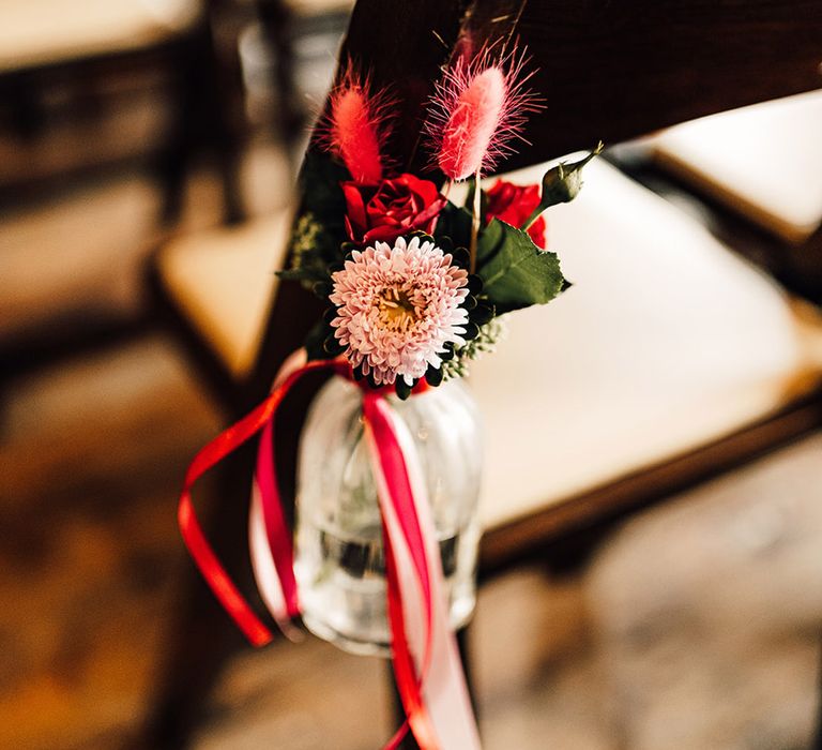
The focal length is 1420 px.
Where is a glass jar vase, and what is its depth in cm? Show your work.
Location: (356, 511)
Endpoints: (337, 644), (429, 389)
Apparent span = √((429 - 337)² + (644 - 389)²) = 271 px
True span ≈ 11.6 cm
Distance = focal length × true span / apparent span = 1420 × 11.6 / 271 = 60.8 cm
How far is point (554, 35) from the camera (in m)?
0.472
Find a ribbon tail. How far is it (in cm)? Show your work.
Location: (417, 591)
Endpoints: (382, 399), (446, 749)
Apparent span = √((446 - 382)² + (749 - 399)²) = 356 px
True span ≈ 13.7 cm
Distance = focal length × true span / apparent span = 1420 × 13.7 / 356 = 54.6 cm
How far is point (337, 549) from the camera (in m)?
0.623
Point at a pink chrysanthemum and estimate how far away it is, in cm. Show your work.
Location: (399, 309)
Endpoints: (369, 374), (429, 240)
Apparent span = √((429 - 369)² + (374 - 240)²) = 147 px
True span ≈ 4.9 cm
Distance = focal length × true span / apparent span = 1420 × 4.9 / 147 = 47.3 cm
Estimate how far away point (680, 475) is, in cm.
71.7
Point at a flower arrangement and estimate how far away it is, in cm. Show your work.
Location: (422, 238)
Endpoints: (370, 386), (492, 48)
Apparent span = √((492 - 370)² + (386 - 48)²) = 359 px
True span ≈ 12.2 cm
Distance = focal length × true span / apparent span = 1420 × 12.2 / 359 = 48.3 cm
